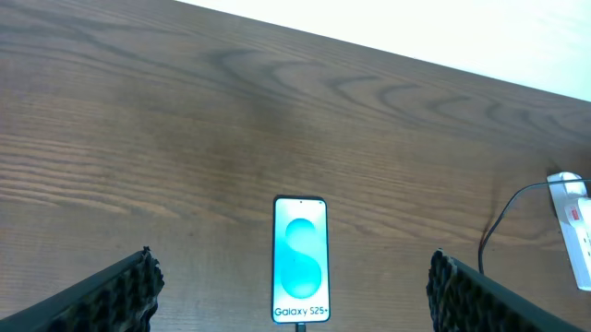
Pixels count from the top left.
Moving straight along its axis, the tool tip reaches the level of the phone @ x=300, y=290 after 204 millimetres.
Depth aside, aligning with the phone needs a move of 4 millimetres to the right and 240 millimetres down.
